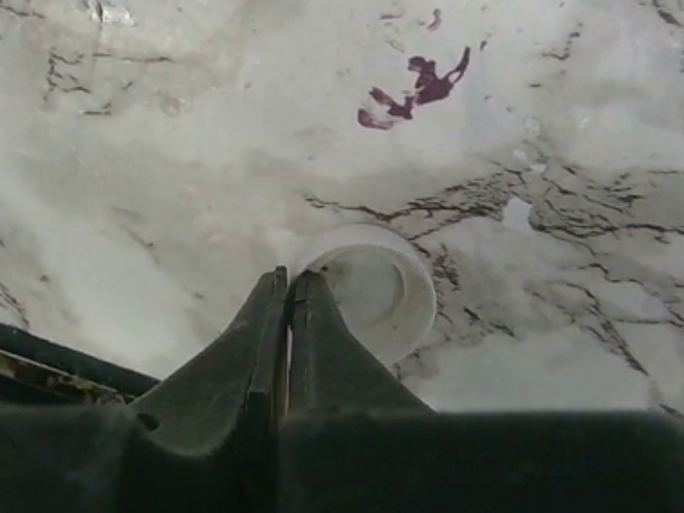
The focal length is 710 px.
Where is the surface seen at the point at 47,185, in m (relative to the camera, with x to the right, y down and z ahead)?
(-0.068, -0.016, 0.160)

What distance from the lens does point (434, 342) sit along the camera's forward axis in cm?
16.6

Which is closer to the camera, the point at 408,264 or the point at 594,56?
the point at 594,56

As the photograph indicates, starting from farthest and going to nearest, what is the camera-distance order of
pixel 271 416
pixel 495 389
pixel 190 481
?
1. pixel 495 389
2. pixel 271 416
3. pixel 190 481

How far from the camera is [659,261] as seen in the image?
0.492 feet

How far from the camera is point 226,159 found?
0.152m

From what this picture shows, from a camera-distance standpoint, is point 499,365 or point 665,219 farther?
point 499,365

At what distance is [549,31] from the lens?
0.132 metres

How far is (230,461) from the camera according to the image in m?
0.062

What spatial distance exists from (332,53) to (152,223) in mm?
57

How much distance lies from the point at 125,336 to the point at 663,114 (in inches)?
5.18

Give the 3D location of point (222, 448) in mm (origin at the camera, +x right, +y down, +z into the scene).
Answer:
(-11, 17, 63)

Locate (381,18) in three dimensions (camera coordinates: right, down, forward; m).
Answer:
(0.008, -0.046, 0.135)

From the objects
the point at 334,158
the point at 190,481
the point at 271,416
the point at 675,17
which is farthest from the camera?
the point at 334,158

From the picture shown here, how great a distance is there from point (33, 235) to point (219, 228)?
0.152 ft

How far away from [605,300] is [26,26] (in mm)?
137

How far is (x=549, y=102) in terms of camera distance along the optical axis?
13.8 centimetres

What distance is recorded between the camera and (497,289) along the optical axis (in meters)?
0.158

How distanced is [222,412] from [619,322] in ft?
0.353

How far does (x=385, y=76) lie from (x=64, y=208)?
0.264 feet

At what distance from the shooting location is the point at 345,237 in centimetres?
15.6

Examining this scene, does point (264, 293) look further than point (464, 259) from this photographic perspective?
No

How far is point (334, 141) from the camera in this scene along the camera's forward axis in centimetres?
14.7
